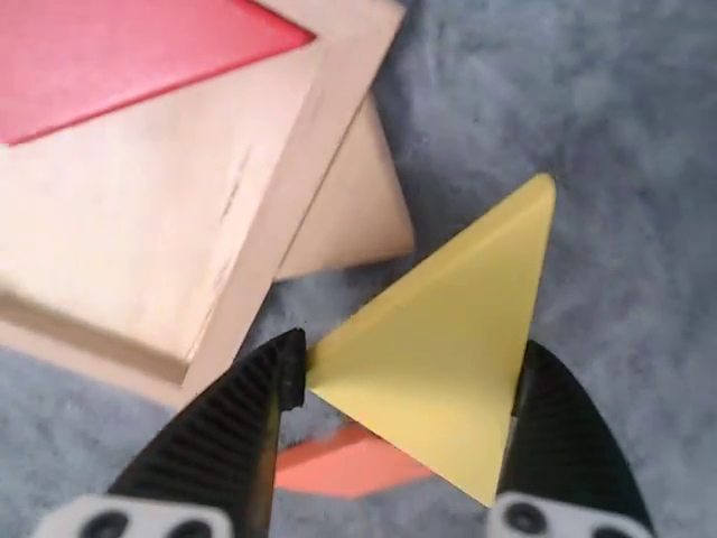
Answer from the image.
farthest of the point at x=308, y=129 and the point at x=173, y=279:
point at x=173, y=279
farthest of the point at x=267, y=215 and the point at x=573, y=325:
point at x=573, y=325
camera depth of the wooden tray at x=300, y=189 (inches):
4.2
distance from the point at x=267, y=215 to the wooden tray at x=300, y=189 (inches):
0.4
